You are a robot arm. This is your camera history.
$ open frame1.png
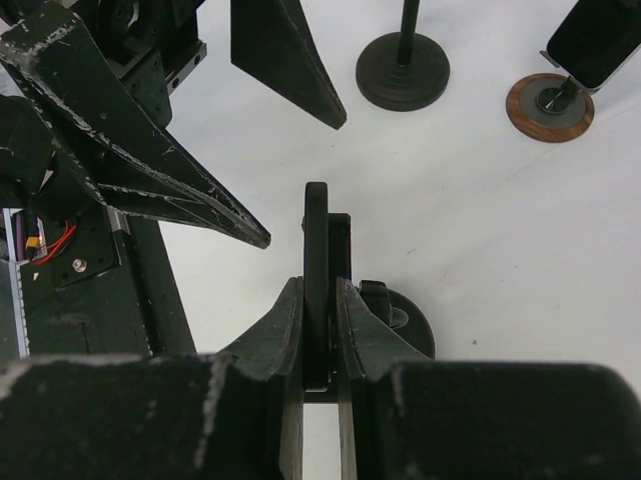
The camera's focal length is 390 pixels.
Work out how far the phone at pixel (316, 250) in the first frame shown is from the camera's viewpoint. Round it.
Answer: 13 cm
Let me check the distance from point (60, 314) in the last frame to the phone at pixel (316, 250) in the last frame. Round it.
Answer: 39 cm
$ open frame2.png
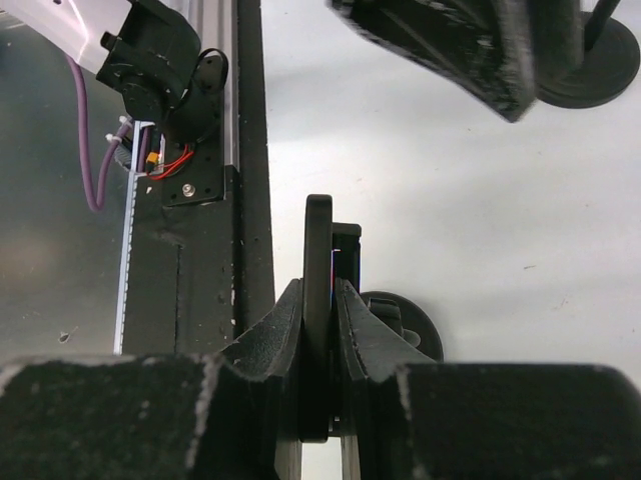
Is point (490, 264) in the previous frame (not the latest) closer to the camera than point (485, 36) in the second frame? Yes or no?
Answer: no
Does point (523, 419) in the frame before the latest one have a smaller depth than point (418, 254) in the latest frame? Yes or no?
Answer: yes
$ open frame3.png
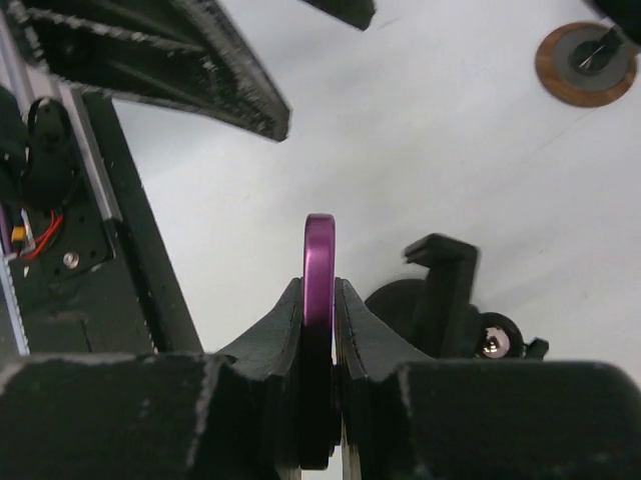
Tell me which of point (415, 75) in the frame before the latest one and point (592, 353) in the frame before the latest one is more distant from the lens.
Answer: point (415, 75) in the frame before the latest one
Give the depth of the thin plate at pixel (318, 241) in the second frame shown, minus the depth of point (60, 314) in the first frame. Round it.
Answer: -29 cm
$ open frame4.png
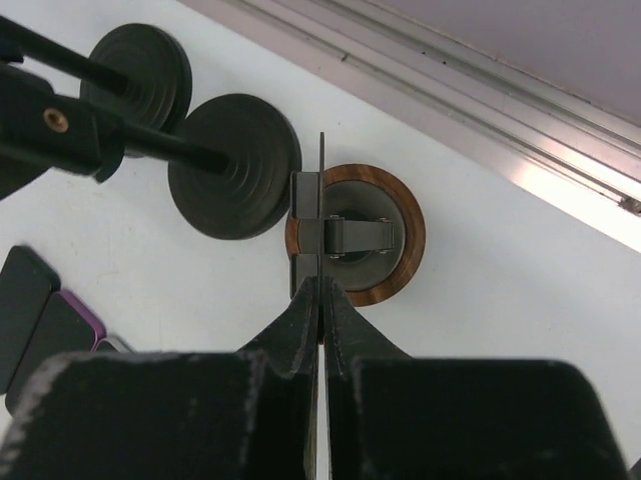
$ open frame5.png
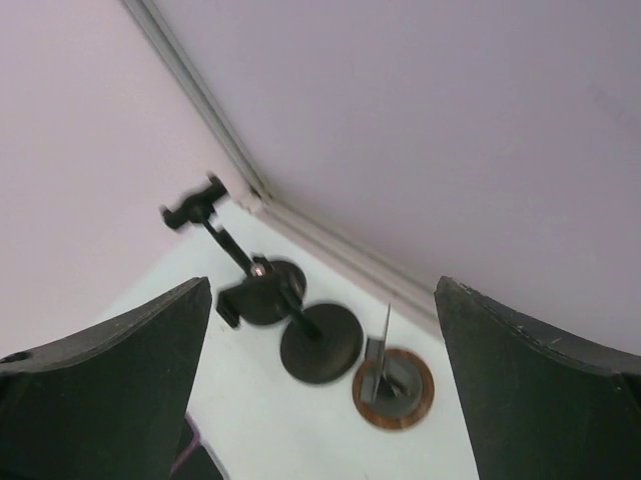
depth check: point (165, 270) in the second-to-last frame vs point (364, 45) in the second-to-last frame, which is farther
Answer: point (165, 270) in the second-to-last frame
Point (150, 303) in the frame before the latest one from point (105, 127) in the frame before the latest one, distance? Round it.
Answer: 22 cm
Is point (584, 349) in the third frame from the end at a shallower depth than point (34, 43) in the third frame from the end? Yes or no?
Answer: no
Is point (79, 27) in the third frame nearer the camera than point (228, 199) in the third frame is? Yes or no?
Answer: yes
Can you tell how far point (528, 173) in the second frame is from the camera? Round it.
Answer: 38 cm
